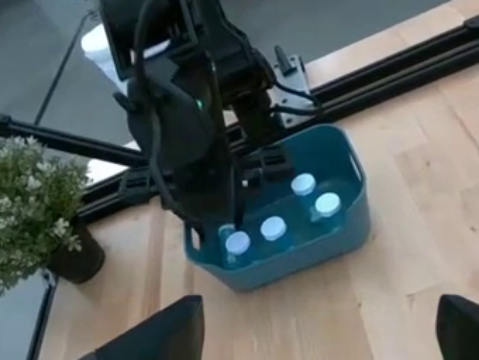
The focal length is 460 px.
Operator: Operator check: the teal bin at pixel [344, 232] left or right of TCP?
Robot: right
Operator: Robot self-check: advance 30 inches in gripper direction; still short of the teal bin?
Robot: no
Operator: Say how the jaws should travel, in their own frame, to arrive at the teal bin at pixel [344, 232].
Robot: 2.3 inches right, 4.2 inches down, 13.4 inches forward
